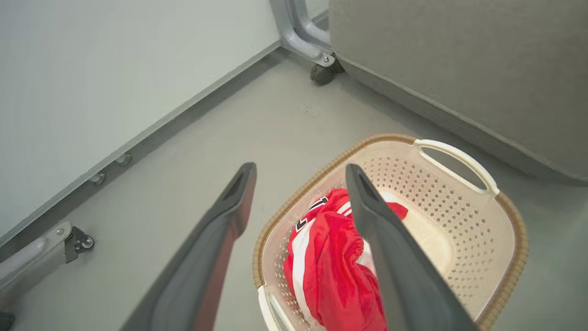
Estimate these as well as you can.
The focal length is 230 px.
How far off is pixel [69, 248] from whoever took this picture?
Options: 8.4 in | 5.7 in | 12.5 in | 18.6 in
18.6 in
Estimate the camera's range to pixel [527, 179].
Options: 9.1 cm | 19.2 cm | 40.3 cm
40.3 cm
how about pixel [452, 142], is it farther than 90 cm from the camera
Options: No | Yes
No
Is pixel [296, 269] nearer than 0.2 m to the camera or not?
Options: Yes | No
No
